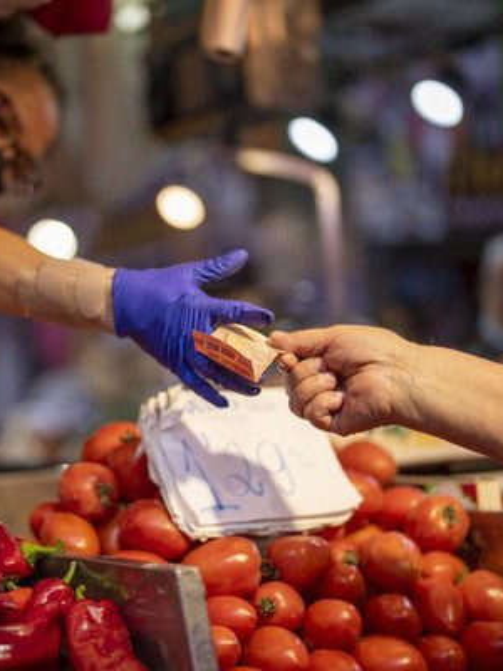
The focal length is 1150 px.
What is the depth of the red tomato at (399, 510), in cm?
262.5
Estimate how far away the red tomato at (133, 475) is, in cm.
253.3
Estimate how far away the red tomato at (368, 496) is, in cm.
262.3
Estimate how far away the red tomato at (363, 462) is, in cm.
280.9
